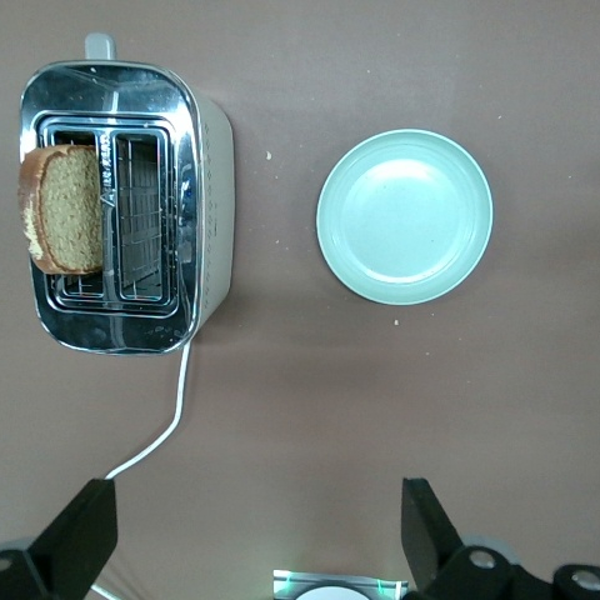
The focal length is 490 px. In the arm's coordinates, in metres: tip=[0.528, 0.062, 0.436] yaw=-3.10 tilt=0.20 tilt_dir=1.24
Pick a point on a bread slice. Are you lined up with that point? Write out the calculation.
Bread slice: at (58, 180)
Where the gripper would land: (308, 257)
Error right in the image ≈ -0.187 m
Error up in the image ≈ 0.101 m
Image right, in the arm's axes = (cos(yaw), sin(yaw)) = (cos(-3.10), sin(-3.10)) = (-0.999, -0.042)
Image up, in the arm's axes = (-sin(yaw), cos(yaw)) = (0.042, -0.999)
Move = error right × image right + error up × image up = -0.187 × (-0.999, -0.042) + 0.101 × (0.042, -0.999) = (0.191, -0.093) m
Goal = tip + move = (0.528, 0.062) + (0.191, -0.093) = (0.719, -0.031) m
Length of the move = √(0.191² + (-0.093)²) = 0.212 m
Lined up (within 0.02 m)? 0.212 ≥ 0.02, so no
